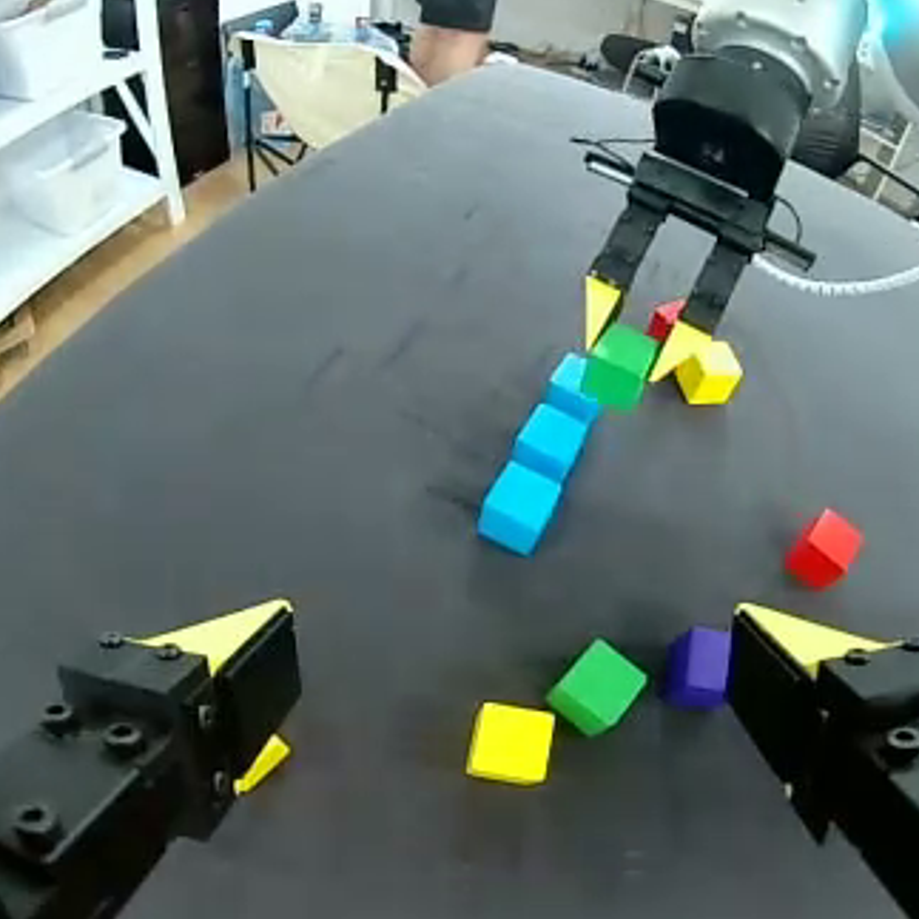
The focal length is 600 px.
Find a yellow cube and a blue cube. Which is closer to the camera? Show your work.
Yellow cube: at (513, 738), depth ≈ 21.4 cm
Blue cube: at (519, 507), depth ≈ 28.6 cm
Comparison: 21.4 < 28.6
Answer: yellow cube
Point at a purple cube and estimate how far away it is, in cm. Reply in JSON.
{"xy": [701, 650], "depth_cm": 24.9}
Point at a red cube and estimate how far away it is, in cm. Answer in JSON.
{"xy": [829, 544], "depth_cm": 29.5}
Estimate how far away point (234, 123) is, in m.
1.791
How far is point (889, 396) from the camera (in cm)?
43.4
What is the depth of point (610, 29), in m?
2.757
